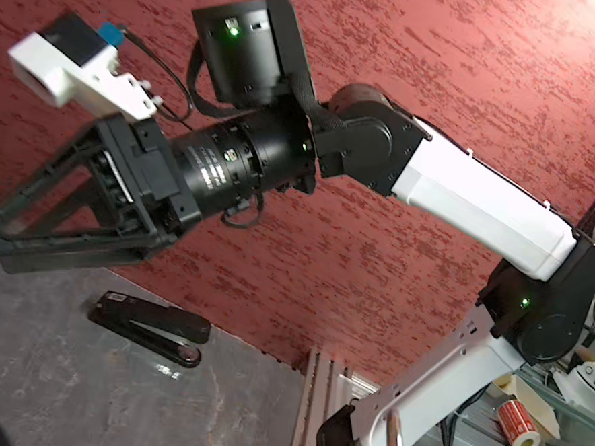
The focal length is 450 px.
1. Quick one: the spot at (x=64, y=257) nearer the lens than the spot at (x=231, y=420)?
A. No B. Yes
B
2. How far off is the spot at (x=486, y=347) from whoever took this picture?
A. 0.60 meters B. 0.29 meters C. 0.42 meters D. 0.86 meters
C
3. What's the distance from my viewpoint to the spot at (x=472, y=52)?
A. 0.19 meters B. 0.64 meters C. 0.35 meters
B
